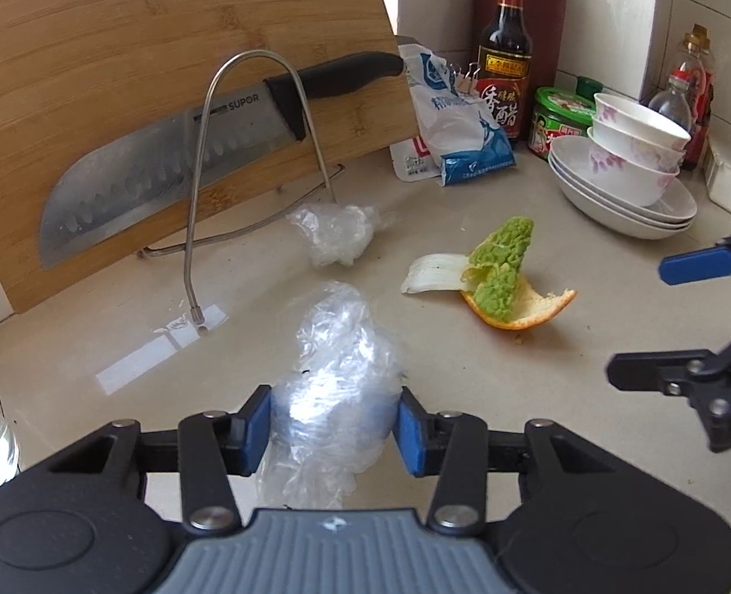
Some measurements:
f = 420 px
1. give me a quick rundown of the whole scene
It's a kitchen counter with a wooden board and a metal stand on the left, and bottles, stacked bowls and plates at the back right. Some food scraps and crumpled clear plastic lie on the counter. The gripper in front has its blue-tipped fingers around one of the plastic pieces.
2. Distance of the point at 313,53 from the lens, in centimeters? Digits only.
27.0
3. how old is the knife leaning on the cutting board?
Can't tell the knife's age from a photo.
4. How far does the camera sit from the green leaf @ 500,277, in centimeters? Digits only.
24.6
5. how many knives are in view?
There's one knife in view.
